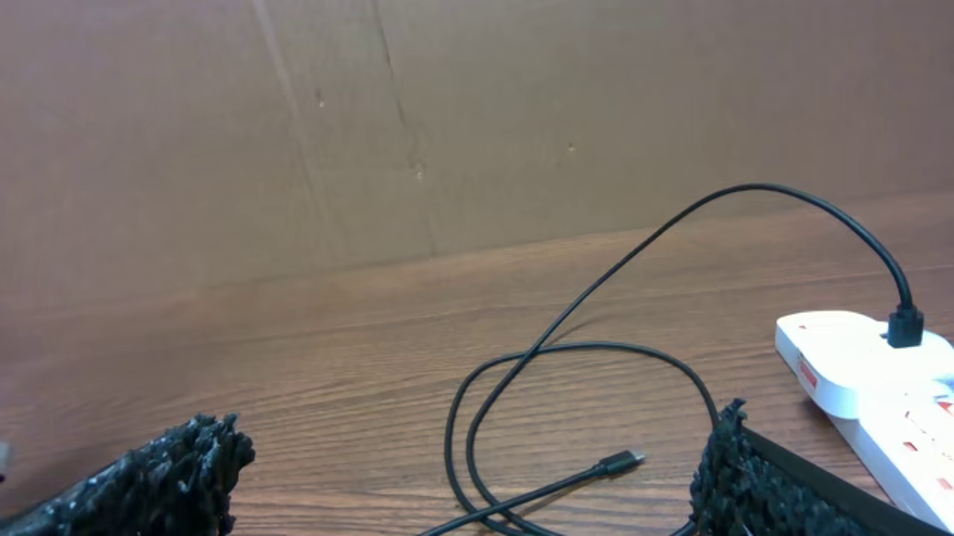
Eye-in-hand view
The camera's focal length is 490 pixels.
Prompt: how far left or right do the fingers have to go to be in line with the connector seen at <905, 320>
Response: 231 mm to the right

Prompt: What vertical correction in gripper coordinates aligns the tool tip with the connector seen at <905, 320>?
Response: 62 mm down

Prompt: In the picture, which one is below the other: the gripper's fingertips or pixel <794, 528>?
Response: pixel <794, 528>

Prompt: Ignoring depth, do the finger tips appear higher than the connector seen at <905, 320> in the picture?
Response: no

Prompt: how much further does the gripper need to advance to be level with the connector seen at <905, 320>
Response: 151 mm

